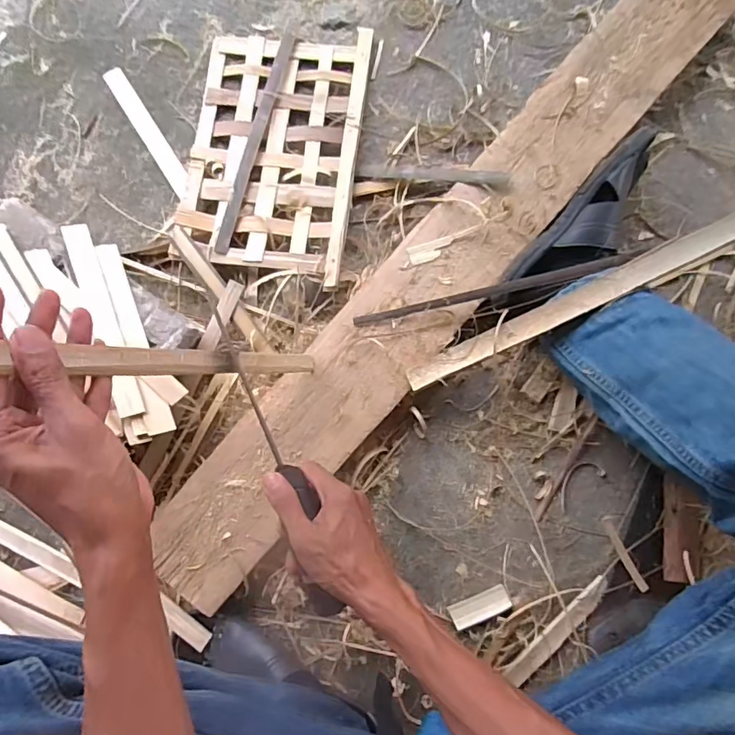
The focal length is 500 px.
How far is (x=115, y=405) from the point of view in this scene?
1.707 ft

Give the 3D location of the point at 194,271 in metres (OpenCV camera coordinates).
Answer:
(-0.230, -0.120, 0.663)

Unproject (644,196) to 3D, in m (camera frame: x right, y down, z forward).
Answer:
(0.376, -0.226, 0.738)

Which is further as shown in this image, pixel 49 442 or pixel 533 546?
pixel 533 546

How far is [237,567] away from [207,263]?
1.266 feet

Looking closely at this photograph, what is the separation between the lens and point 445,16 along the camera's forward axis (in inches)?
30.83

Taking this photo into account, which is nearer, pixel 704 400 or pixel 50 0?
pixel 704 400

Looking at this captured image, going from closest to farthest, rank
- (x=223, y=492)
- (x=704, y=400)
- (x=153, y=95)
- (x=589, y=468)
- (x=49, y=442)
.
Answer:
(x=49, y=442), (x=704, y=400), (x=223, y=492), (x=589, y=468), (x=153, y=95)

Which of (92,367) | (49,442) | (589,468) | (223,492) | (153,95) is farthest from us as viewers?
(153,95)

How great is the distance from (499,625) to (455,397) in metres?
0.284

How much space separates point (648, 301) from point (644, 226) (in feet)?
0.674

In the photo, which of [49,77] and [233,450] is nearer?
[233,450]

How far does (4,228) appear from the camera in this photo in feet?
1.811

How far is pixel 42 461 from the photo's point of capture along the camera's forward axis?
0.830 feet

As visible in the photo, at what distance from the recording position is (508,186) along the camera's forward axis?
66.4cm

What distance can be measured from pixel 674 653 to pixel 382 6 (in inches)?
33.89

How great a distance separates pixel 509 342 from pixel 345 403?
0.660ft

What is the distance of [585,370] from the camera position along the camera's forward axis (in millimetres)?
566

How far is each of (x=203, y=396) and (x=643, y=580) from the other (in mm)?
583

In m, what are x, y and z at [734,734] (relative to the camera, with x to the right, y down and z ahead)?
(0.242, 0.245, 0.314)

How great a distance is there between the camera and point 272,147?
2.348 ft

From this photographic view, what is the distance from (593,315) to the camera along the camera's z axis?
23.05 inches

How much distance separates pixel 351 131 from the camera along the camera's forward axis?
71.3cm
